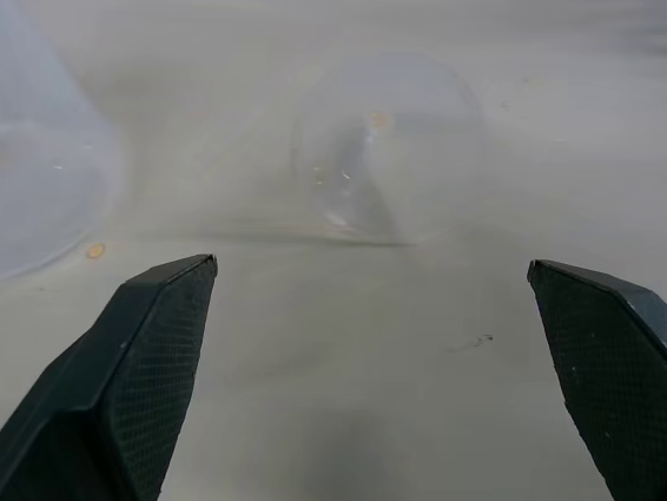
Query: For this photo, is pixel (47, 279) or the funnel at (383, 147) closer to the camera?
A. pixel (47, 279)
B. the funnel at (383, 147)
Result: A
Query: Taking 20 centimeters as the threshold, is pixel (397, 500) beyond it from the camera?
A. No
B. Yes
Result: A
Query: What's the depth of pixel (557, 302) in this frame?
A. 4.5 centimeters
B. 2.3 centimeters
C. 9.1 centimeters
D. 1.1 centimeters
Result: C
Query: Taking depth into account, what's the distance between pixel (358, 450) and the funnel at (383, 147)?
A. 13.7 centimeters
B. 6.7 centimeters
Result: A
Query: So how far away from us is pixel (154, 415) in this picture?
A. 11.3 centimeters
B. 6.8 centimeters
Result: B
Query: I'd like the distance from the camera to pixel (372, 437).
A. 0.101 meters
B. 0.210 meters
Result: A
